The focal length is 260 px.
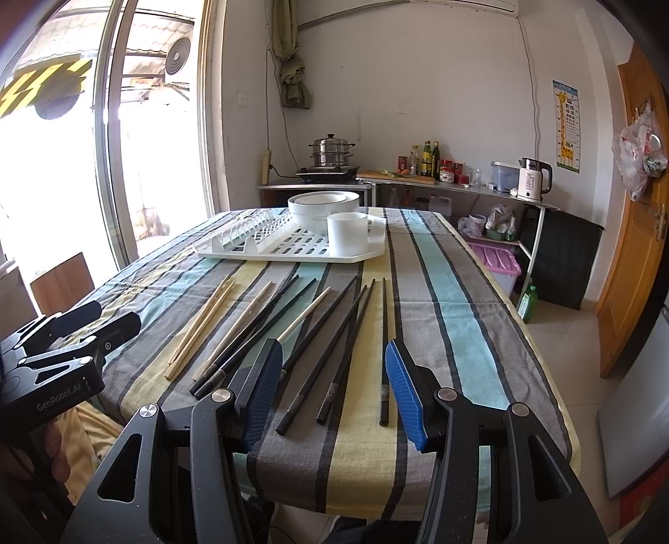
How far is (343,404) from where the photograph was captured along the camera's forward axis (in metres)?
0.188

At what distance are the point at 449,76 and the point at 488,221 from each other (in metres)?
1.041

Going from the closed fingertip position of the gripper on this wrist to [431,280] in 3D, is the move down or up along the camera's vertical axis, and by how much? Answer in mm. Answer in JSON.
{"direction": "up", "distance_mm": 38}

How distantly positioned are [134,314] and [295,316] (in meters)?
0.182

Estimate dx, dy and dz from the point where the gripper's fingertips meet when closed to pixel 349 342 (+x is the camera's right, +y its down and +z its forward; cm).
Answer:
(1.6, 2.5, 12.2)

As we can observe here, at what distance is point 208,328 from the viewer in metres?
0.274

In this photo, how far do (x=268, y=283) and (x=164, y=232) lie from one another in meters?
3.254

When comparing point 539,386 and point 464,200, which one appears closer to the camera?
point 539,386

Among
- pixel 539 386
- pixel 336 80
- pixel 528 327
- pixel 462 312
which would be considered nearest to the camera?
pixel 539 386

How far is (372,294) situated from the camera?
334 mm

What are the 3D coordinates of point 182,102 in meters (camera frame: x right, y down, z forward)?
(-1.594, -1.900, 1.895)

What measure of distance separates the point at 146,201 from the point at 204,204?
2290 mm

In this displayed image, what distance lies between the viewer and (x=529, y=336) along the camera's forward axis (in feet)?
0.763

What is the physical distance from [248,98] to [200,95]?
12.35 inches

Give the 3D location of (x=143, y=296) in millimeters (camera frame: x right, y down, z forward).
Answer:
(-309, 25, 338)

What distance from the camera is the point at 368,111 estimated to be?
1512mm

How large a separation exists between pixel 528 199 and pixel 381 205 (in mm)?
927

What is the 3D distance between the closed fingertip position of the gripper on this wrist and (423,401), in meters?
0.062

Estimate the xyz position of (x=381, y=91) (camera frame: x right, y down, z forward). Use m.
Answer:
(0.342, -1.311, 1.413)

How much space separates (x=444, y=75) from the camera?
3.928ft

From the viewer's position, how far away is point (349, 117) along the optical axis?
1576mm

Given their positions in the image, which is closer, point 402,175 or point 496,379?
point 496,379

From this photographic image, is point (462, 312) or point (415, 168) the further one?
point (415, 168)

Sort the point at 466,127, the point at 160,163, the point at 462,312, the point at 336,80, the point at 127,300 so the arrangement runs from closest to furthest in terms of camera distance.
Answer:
the point at 462,312 → the point at 127,300 → the point at 466,127 → the point at 336,80 → the point at 160,163

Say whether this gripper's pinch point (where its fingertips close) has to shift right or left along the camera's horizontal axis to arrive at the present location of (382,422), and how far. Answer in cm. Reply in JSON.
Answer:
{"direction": "right", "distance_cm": 3.6}

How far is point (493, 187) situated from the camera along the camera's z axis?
1.300 metres

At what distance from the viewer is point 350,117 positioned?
1574 millimetres
